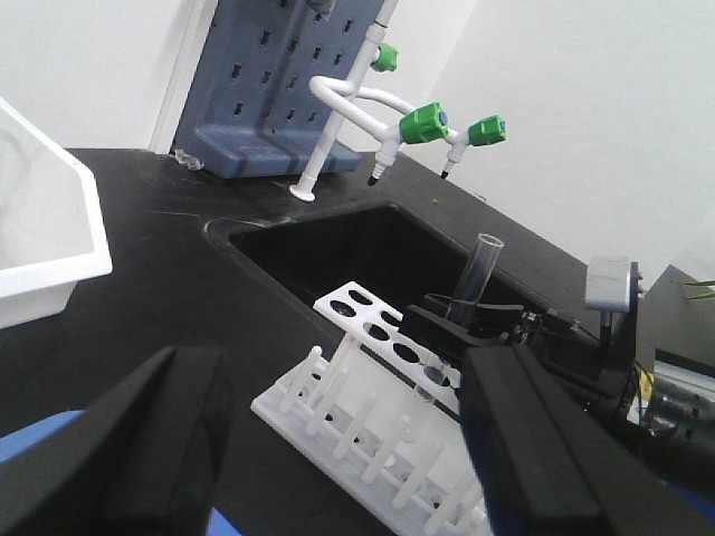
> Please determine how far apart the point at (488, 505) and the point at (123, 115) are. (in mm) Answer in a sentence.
The point at (123, 115) lies at a distance from the point at (488, 505) of about 740 millimetres.
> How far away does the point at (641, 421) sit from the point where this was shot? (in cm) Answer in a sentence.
Relative to the camera, the point at (641, 421) sits at a depth of 35.5 centimetres.
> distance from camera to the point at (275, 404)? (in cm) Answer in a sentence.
Along the camera's viewing axis, the point at (275, 404) is 45.3 centimetres out.
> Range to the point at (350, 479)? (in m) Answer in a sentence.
The point at (350, 479) is at a depth of 0.423 metres.
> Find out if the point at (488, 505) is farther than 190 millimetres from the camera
no
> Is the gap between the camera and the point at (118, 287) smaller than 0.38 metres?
no
